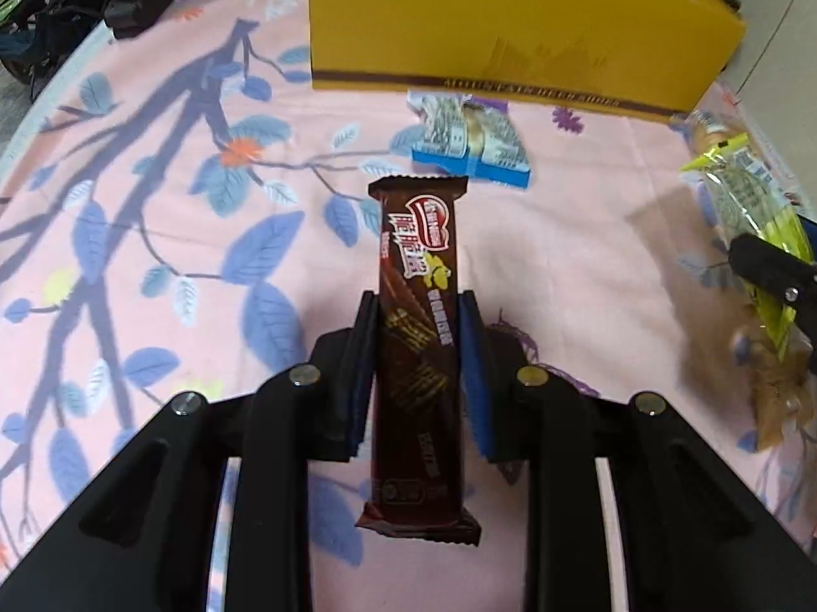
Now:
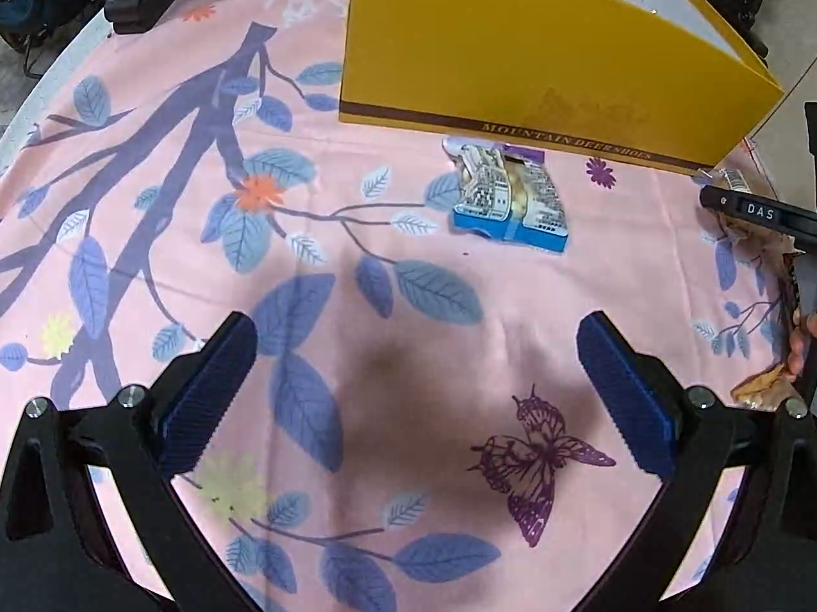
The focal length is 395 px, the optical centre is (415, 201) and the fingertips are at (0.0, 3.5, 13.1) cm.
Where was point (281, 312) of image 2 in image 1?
[255, 247]
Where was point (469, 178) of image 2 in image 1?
[429, 124]
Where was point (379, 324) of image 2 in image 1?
[344, 252]
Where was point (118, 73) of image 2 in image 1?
[118, 69]
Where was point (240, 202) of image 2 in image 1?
[224, 160]
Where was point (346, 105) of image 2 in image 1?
[317, 74]
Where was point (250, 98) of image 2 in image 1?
[234, 78]
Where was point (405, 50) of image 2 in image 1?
[361, 17]
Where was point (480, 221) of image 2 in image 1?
[439, 159]
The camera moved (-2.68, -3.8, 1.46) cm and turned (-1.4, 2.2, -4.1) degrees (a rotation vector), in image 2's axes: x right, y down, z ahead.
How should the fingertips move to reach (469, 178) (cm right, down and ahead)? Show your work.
In image 1: (429, 124)
Lens distortion: small
Without the rotation = (429, 124) rotated by (1.4, -2.2, 4.1) degrees = (420, 115)
Shift in y = 115 - 178 = -63 px
Pixels from centre = 115 - 201 = -86 px
Depth = (focal length · move down - pixels from centre · move ahead) / shift = (395 · (-3.8) - (-86) · 1.46) / (-63) = (-1501 - (-125.56)) / (-63) = -1375.44 / (-63) = 21.8 cm
Right of the camera = (x - centre x) · depth / focal length = (469 - 415) · 21.8 / 395 = 3.0 cm
Down from the camera = (y - centre y) · depth / focal length = (178 - 201) · 21.8 / 395 = -1.3 cm
From the fingertips = (right, down, depth) - fingertips = (3.0, -1.3, 21.8) - (0.0, 3.5, 13.1) = (3.0, -4.8, 8.7) cm
Between the fingers? no
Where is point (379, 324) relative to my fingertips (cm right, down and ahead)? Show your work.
In image 1: (344, 252)
Lens distortion: small
Without the rotation = (344, 252) rotated by (1.4, -2.2, 4.1) degrees = (325, 237)
Shift in y = 237 - 324 = -87 px
Pixels from centre = 237 - 201 = 36 px
Depth = (focal length · move down - pixels from centre · move ahead) / shift = (395 · (-3.8) - 36 · 1.46) / (-87) = (-1501 - 52.56) / (-87) = -1553.56 / (-87) = 17.9 cm
Right of the camera ≈ -1.7 cm
Down from the camera ≈ 5.8 cm
From the fingertips = (right, down, depth) - fingertips = (-1.7, 5.8, 17.9) - (0.0, 3.5, 13.1) = (-1.7, 2.3, 4.8) cm
Between the fingers? no
